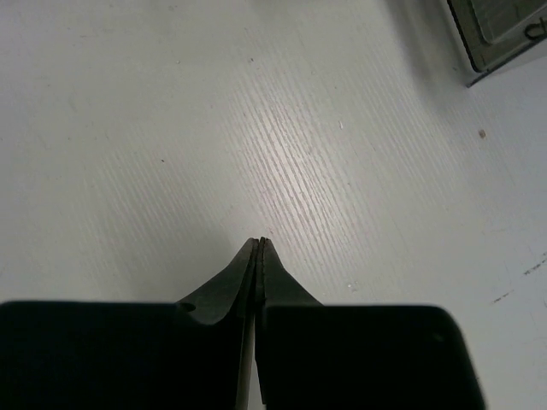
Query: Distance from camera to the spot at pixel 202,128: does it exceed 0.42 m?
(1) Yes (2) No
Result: 2
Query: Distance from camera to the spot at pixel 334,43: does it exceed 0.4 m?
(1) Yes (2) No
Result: 2
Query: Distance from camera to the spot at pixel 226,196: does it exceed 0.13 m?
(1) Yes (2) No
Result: 1
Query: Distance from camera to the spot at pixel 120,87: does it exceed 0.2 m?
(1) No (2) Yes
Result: 2
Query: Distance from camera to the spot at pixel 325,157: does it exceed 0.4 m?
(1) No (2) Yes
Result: 1
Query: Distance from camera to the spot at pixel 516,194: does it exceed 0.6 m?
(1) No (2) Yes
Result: 1
